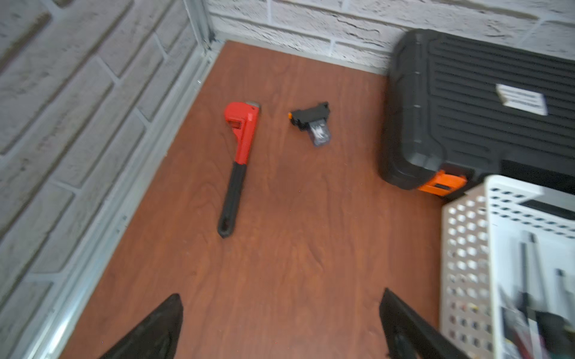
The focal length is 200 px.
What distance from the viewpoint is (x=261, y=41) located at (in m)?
0.473

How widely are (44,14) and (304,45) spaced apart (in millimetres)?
409

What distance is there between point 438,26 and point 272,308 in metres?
0.531

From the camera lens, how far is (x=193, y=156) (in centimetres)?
35.8

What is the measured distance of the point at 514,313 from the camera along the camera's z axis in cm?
25.7

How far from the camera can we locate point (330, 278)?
0.286 m

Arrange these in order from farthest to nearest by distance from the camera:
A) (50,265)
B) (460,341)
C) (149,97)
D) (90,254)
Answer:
(149,97), (90,254), (50,265), (460,341)

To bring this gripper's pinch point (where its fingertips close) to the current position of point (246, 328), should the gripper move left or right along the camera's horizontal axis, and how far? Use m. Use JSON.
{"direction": "left", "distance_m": 0.047}

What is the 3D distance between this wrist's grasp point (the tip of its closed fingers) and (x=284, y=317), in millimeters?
208

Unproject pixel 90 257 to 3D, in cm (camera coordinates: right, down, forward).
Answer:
(-29.2, 10.3, 30.5)

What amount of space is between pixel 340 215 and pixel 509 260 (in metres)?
0.246

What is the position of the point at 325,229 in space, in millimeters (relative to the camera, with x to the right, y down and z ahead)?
(66, 64, 311)

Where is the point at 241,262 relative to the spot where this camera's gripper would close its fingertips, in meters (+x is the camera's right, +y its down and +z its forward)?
(-0.059, 0.055, 0.198)

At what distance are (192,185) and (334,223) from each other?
0.788 ft

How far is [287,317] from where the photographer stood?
268 mm

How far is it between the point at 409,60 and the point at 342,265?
1.098 feet

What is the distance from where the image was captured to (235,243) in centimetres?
30.2

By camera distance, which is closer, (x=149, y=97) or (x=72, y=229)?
(x=72, y=229)

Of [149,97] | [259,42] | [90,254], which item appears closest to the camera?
[90,254]

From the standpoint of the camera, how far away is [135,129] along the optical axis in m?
0.333

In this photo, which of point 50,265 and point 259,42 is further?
point 259,42

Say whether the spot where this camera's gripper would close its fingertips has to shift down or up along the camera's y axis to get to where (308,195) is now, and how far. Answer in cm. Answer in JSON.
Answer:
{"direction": "up", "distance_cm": 3.4}

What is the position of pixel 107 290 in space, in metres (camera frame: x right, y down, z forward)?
(-0.245, 0.139, 0.281)

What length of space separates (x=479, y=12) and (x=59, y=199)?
68.8cm

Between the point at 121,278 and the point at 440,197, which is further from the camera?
the point at 440,197

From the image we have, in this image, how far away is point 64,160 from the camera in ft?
0.827

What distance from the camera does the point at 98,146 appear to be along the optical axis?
28.5cm
